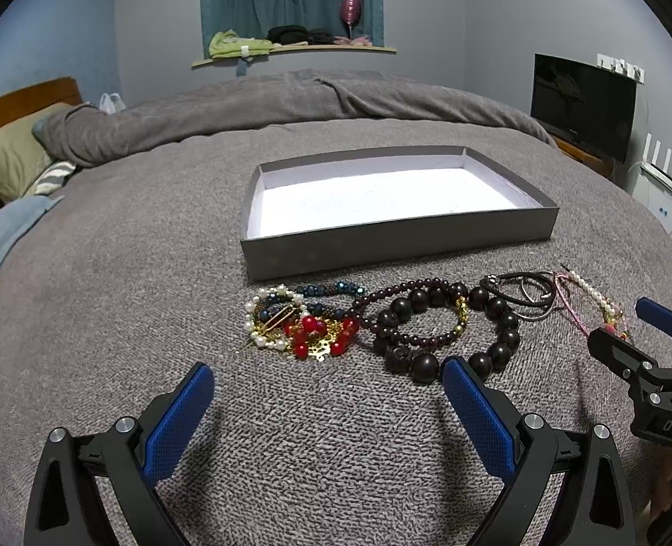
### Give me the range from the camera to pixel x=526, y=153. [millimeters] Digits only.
511

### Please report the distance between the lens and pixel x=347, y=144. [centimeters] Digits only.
48.4

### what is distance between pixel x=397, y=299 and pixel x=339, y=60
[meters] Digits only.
2.382

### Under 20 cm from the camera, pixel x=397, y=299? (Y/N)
Y

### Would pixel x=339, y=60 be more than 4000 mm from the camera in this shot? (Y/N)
N

